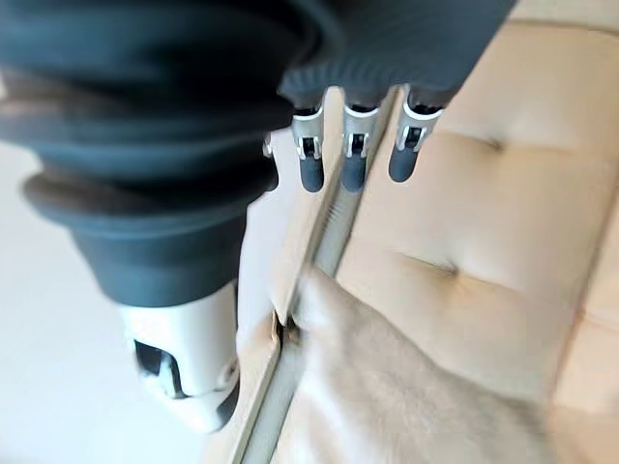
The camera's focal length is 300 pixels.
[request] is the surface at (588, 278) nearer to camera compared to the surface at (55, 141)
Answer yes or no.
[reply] no
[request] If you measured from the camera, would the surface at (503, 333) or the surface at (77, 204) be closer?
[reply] Comparing how far the surface at (503, 333) and the surface at (77, 204) are from the camera, the nearer is the surface at (77, 204).
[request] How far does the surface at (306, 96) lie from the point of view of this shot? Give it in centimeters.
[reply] In this image, the depth of the surface at (306, 96) is roughly 7.1 centimeters.
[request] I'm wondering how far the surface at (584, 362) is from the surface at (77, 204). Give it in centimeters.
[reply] Taking depth into account, the surface at (77, 204) and the surface at (584, 362) are 53.6 centimeters apart.
